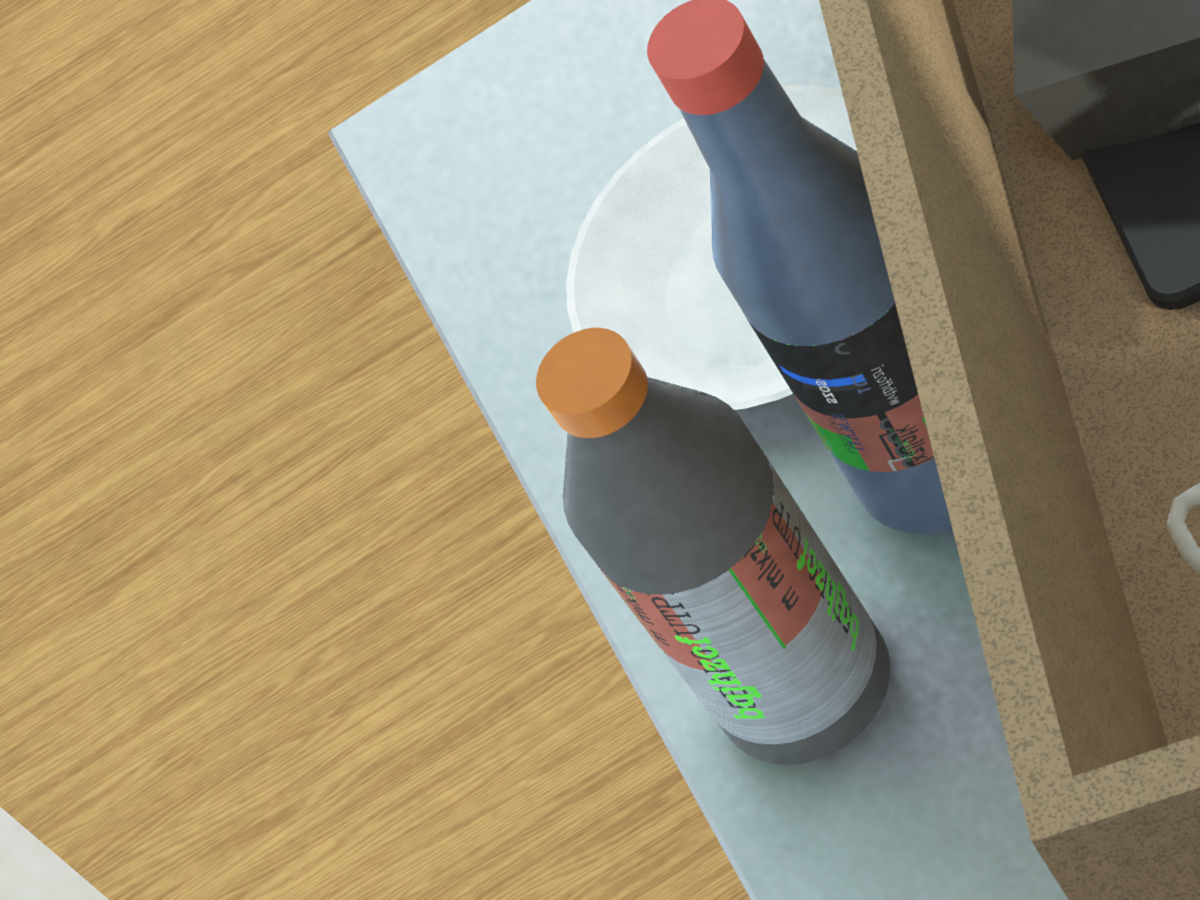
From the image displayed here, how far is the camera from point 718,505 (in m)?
0.967

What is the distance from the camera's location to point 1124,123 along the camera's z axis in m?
1.133

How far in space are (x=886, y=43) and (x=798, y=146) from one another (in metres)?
0.043

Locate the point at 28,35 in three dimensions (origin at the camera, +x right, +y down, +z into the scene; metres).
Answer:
(-0.513, -0.372, 2.930)

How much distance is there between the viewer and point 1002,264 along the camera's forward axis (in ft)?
3.446

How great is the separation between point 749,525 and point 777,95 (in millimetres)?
129

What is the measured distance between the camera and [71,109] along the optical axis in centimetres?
285.2

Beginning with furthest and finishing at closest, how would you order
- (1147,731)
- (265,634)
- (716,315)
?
1. (265,634)
2. (716,315)
3. (1147,731)

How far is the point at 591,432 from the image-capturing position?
943 millimetres

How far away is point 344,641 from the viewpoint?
94.94 inches

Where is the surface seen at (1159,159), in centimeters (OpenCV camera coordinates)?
(19.5, -10.1, 113.4)

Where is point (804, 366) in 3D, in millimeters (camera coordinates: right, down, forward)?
(64, -26, 1027)

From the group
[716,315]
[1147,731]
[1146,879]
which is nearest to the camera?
[1146,879]

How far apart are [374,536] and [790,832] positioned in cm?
141.6

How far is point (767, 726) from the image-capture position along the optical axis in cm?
105.2

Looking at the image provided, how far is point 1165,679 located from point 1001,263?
14.3 cm

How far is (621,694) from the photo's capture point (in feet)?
7.510

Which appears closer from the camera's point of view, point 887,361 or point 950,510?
point 950,510

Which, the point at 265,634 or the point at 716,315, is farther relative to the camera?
the point at 265,634

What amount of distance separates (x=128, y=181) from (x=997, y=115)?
168.4 centimetres

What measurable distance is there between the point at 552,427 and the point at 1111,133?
0.745ft

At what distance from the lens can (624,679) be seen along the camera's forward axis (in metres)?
2.295

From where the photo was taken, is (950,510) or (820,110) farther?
(820,110)
